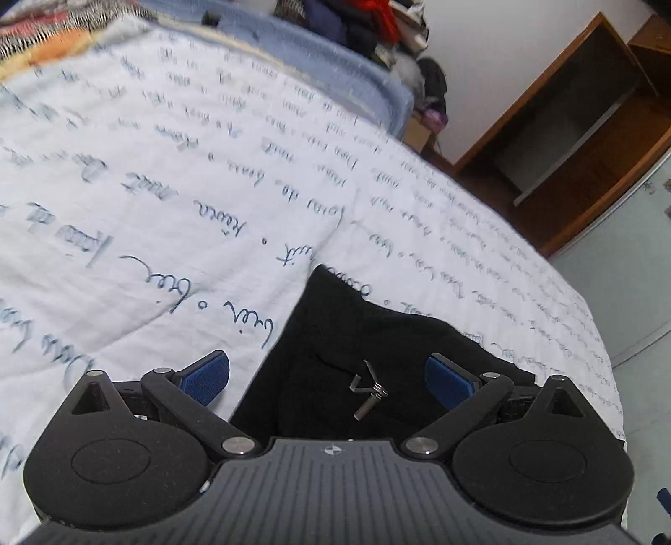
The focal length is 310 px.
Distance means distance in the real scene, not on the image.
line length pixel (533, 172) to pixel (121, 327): 150.1 inches
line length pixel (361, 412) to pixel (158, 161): 9.9 inches
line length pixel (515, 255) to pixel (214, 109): 21.7 inches
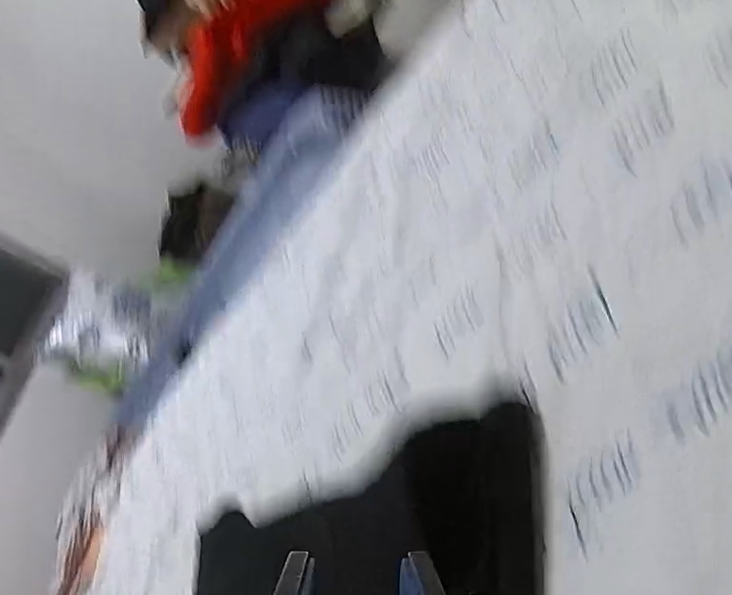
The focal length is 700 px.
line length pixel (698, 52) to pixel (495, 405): 6.1 inches
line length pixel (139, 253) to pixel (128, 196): 12.0 inches
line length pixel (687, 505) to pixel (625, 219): 4.5 inches
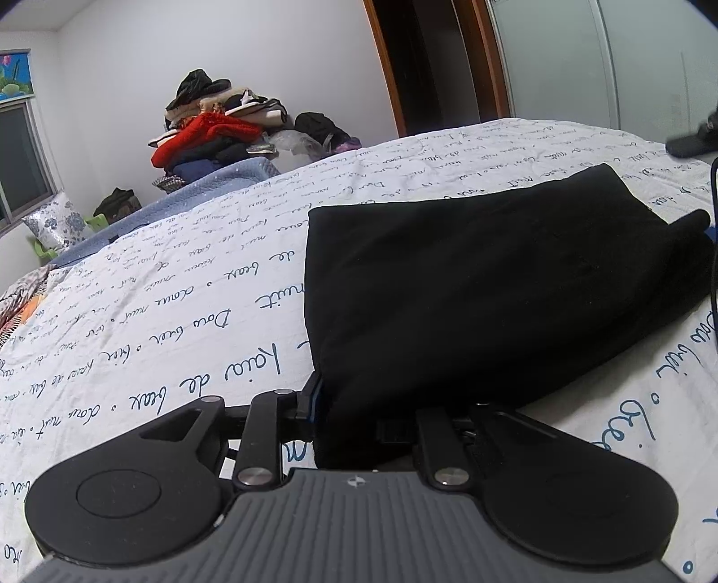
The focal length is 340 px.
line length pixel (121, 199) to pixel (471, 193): 111.3 inches
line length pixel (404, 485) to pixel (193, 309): 9.7 inches
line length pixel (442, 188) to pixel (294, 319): 9.0 inches
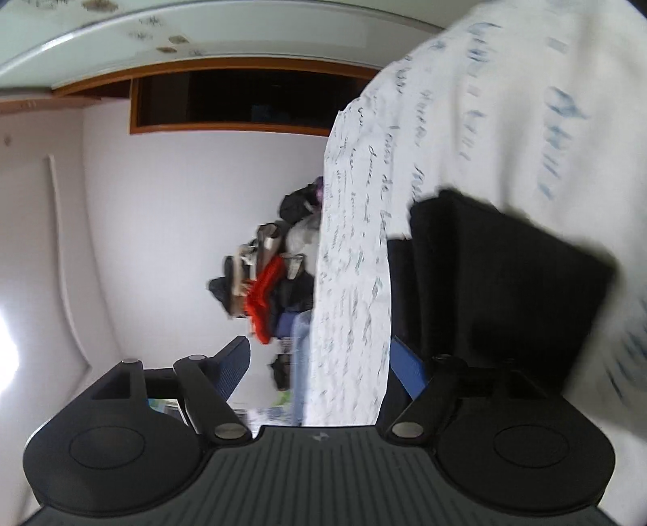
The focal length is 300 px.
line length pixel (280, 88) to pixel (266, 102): 14.2 inches
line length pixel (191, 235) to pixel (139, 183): 27.5 inches
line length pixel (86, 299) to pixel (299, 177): 94.3 inches
